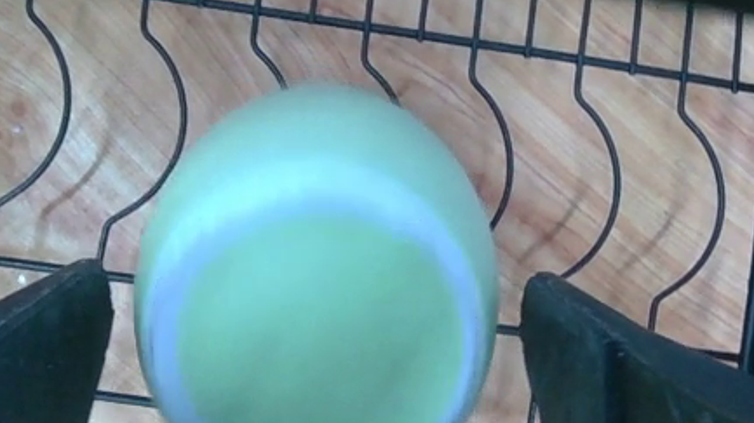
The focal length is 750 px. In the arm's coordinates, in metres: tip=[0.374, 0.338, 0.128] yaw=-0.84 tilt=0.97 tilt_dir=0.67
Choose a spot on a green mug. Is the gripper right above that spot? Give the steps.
Green mug: pixel (316, 281)
Where the gripper would land: (312, 279)
Gap right in the picture ≈ 0.000 m
Gap up in the picture ≈ 0.001 m
Picture right, in the arm's axes = (cos(yaw), sin(yaw)) = (cos(-0.84), sin(-0.84)) = (0.667, -0.745)
Picture up, in the arm's axes = (-sin(yaw), cos(yaw)) = (0.745, 0.667)
Move = gap right × picture right + gap up × picture up = 0.000 × (0.667, -0.745) + 0.001 × (0.745, 0.667) = (0.001, 0.001) m
Target = tip + move = (0.374, 0.338) + (0.001, 0.001) = (0.375, 0.339) m
Distance to move = √(0.001² + 0.001²) = 0.001 m
Lined up (within 0.02 m)? 0.001 < 0.02, so yes
